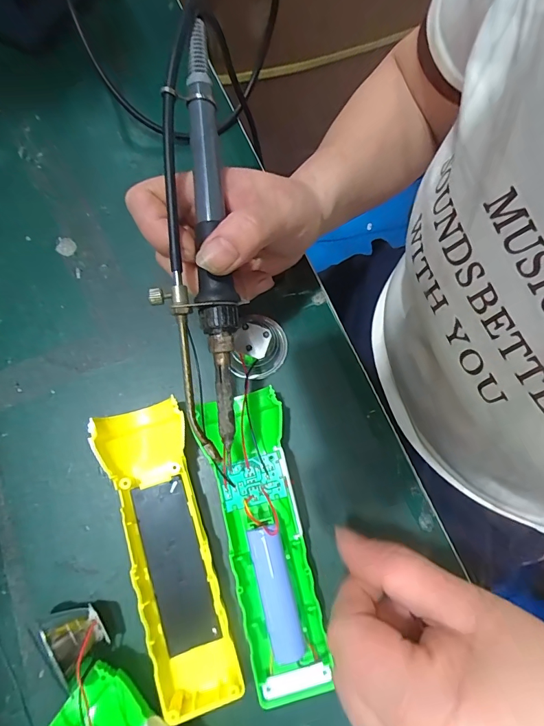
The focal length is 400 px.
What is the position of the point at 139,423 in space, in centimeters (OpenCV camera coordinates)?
(-8.4, 3.9, 25.1)

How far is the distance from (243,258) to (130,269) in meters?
0.132

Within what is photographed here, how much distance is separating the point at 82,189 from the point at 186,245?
16.7 cm

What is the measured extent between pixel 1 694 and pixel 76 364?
0.621 feet

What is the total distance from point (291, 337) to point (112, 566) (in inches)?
7.06

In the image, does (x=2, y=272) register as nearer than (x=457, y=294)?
No

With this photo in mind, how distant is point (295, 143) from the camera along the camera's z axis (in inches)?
31.89

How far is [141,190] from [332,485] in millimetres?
198

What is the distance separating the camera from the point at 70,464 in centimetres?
24.9

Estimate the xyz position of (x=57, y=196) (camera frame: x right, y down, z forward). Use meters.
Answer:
(-0.163, -0.126, 0.300)

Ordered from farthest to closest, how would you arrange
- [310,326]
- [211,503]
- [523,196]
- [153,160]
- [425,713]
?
[153,160]
[310,326]
[211,503]
[523,196]
[425,713]

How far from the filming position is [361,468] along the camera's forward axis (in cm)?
25.2

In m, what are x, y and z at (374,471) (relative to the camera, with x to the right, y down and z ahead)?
(0.065, 0.069, 0.252)

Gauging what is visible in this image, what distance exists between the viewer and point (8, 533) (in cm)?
23.9

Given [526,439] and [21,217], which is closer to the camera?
[526,439]

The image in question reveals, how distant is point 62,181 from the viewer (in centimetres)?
30.3

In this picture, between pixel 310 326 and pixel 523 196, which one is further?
pixel 310 326

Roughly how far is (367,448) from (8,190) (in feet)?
1.065

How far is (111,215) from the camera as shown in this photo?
296mm

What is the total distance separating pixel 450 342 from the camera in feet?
0.681

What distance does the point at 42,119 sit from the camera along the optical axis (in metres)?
0.323

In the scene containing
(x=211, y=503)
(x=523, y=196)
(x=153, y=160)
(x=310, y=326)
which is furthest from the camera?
(x=153, y=160)

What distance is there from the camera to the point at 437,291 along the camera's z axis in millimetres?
208
